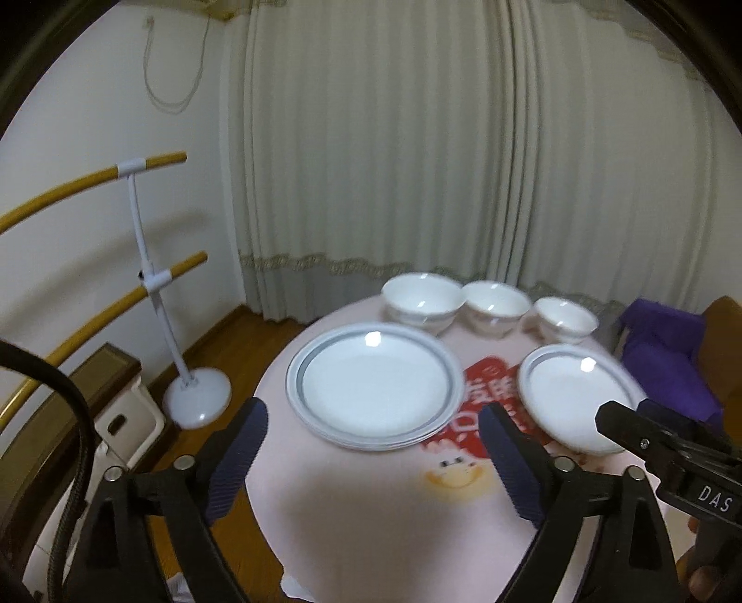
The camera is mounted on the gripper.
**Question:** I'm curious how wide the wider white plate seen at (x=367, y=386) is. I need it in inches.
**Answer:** approximately 8.3 inches

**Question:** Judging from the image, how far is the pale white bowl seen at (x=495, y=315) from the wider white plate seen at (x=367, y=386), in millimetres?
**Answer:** approximately 208 millimetres

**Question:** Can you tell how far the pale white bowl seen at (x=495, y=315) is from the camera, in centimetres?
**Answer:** approximately 39.0 centimetres

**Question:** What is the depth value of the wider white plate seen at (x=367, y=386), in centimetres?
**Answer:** approximately 35.8 centimetres

